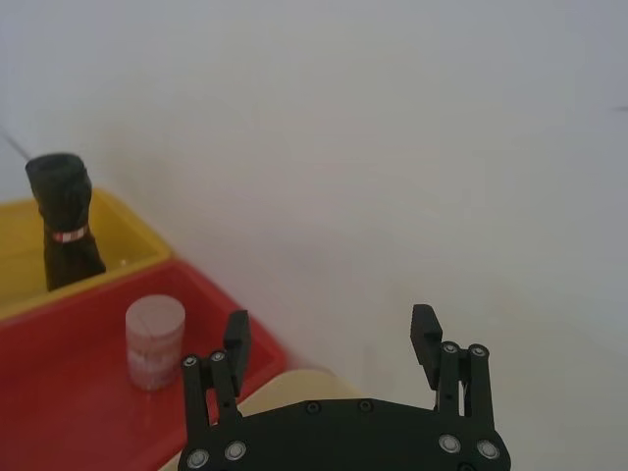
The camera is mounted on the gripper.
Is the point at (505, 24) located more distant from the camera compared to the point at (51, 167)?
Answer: No
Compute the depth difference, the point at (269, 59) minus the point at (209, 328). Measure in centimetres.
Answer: -11.3 cm
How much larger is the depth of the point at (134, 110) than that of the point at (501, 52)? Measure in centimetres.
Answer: 21.9 cm
